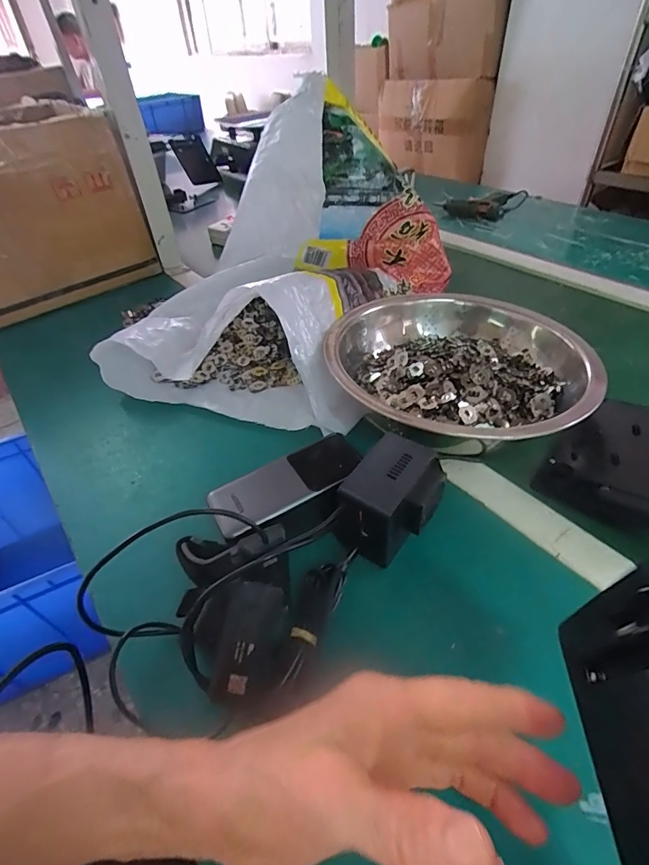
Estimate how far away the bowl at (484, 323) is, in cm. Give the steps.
Edges: (324, 344), (606, 390)
Real span ≈ 30.7 cm
Span in the image = √((606 - 324)² + (390 - 344)²) = 286 px
Focal length ≈ 430 px
Distance = focal length × real span / span in the image = 430 × 30.7 / 286 = 46.2 cm
